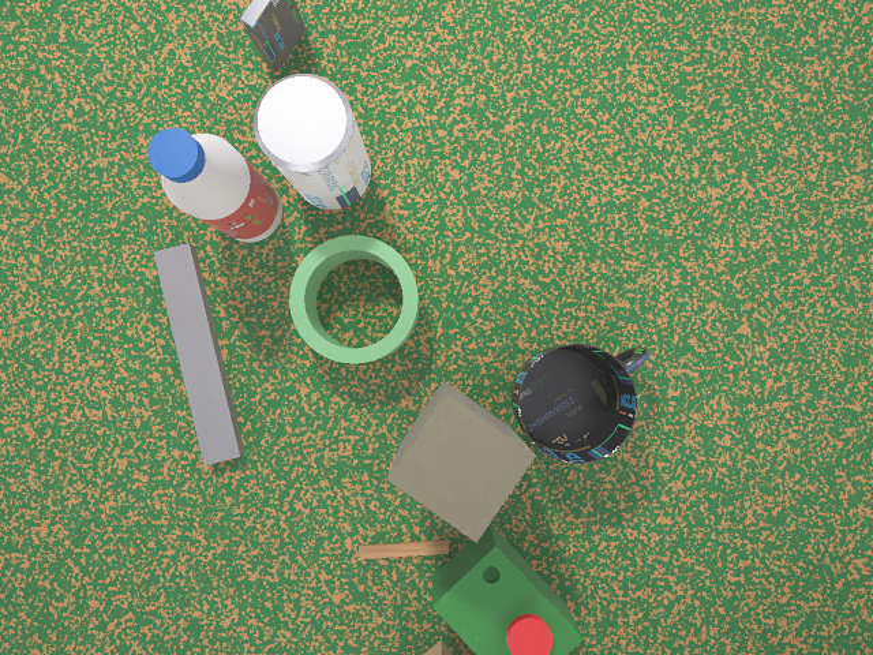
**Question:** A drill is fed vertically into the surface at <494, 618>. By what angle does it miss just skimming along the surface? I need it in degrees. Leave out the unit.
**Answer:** 90

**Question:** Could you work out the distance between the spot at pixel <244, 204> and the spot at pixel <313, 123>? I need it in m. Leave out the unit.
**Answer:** 0.08

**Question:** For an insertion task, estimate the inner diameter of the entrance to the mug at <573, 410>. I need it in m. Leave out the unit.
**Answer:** 0.08

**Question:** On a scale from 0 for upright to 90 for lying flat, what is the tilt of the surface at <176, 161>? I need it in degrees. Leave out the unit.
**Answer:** 90

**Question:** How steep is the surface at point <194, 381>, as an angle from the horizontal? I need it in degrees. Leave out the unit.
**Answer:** 0

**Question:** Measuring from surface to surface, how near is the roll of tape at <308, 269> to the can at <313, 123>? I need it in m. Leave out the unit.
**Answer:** 0.03

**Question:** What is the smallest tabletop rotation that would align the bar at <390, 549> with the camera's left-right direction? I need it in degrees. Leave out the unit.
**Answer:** 4

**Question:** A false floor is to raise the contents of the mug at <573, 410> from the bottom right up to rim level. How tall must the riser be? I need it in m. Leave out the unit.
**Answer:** 0.07

